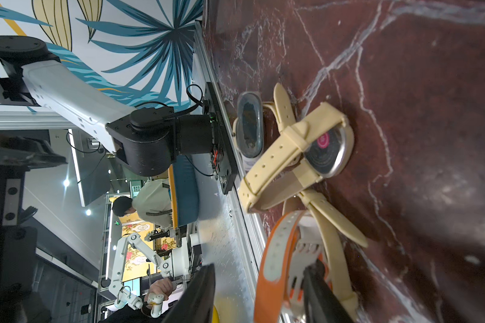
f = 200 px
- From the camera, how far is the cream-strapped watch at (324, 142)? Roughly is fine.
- It's about 12 centimetres away.
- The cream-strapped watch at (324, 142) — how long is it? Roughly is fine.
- Looks like 7 centimetres.
